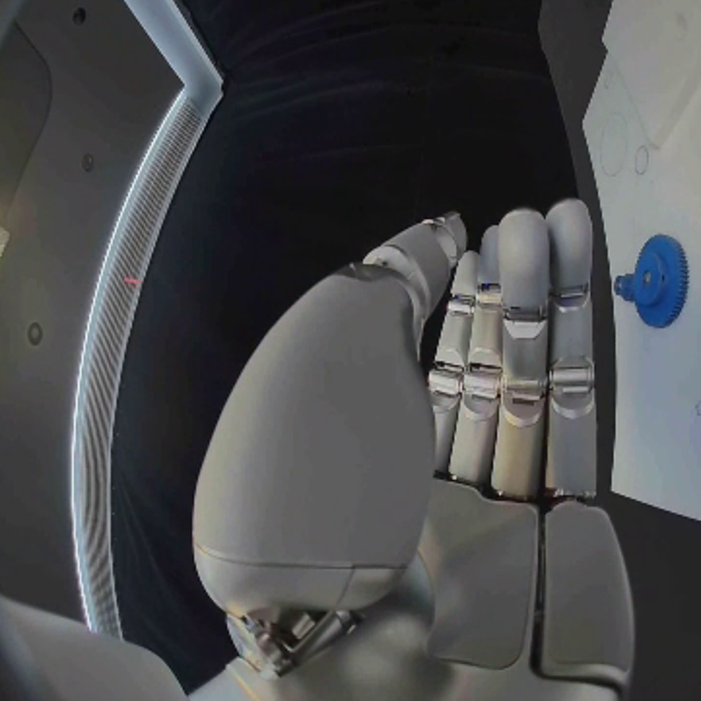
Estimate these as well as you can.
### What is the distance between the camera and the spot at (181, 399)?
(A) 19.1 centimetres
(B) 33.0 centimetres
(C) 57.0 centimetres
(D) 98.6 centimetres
(D)

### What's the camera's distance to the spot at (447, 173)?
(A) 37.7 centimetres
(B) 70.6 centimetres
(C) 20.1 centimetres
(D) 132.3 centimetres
(B)

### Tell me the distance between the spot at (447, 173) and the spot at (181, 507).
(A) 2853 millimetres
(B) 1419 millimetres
(B)

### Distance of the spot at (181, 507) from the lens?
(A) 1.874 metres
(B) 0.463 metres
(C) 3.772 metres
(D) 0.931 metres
(D)

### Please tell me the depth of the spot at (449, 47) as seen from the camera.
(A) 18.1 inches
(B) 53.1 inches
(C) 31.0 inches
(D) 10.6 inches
(C)

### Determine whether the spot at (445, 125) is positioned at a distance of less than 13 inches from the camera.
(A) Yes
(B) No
(B)

